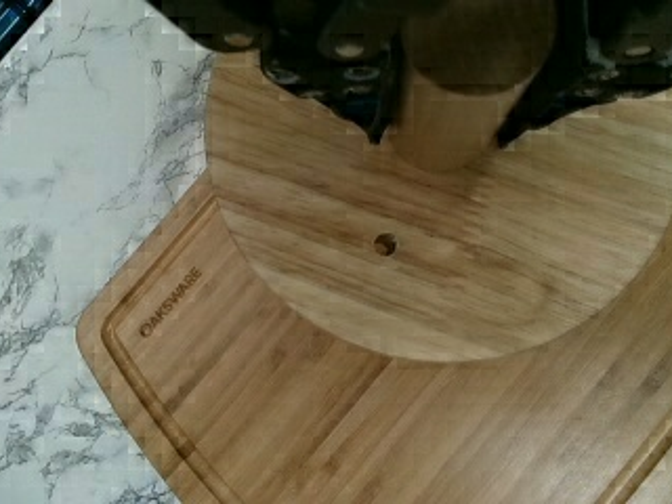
Determine the distance from the surface at 433,429 to the surface at 229,395.
A: 5.4 cm
B: 7.7 cm
C: 10.9 cm

C: 10.9 cm

Range to the surface at 177,274?
A: 37.2 cm
B: 94.8 cm
C: 59.4 cm

A: 37.2 cm

Is the surface at 89,271 set back farther from the camera than the surface at 662,332?
A: Yes
B: No

A: Yes

Next, the distance between the surface at 177,274 and the surface at 372,364.
A: 6.7 cm
B: 3.6 cm
C: 23.2 cm
D: 12.5 cm

D: 12.5 cm

